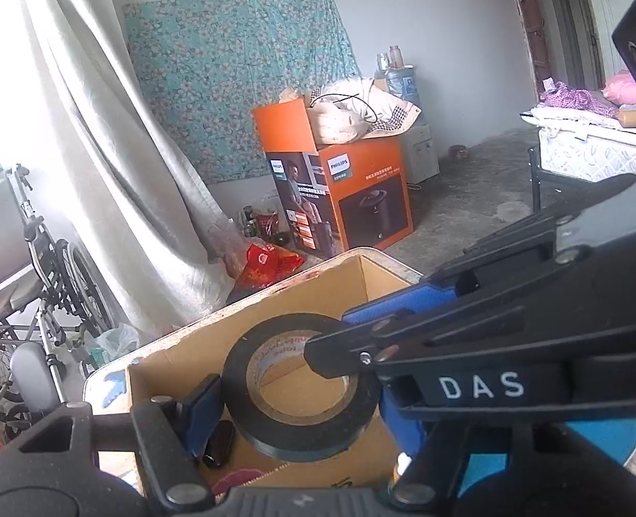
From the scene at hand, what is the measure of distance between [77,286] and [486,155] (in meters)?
2.722

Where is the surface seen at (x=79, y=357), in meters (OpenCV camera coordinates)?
(-0.850, 0.340, 1.155)

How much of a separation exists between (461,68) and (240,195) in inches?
79.23

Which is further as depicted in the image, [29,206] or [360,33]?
[360,33]

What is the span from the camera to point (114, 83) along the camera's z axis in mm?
1091

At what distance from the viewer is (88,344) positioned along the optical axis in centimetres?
129.8

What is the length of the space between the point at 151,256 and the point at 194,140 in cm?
85.1

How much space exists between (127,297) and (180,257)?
25.5 centimetres

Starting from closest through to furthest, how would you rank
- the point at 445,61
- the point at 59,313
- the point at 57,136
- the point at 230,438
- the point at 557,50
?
the point at 230,438
the point at 57,136
the point at 59,313
the point at 445,61
the point at 557,50

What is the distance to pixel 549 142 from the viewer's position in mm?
1350

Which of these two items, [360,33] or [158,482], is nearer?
[158,482]

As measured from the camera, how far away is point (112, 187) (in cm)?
115.1

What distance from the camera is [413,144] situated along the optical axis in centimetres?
230.4

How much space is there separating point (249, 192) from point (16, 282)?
1.322 m

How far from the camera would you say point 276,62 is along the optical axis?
6.578 ft

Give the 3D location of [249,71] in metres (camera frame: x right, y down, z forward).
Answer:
(-0.370, -1.049, 1.951)

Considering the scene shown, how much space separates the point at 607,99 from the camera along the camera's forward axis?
1.247 meters

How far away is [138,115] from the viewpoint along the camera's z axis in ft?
3.936

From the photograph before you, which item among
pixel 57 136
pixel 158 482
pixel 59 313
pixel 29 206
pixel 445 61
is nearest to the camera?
pixel 158 482

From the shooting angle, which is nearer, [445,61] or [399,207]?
[399,207]

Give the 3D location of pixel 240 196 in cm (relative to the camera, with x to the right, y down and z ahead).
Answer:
(-43.2, -35.0, 212.0)

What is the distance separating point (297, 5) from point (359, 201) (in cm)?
136.9

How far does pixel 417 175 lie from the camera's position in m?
2.383
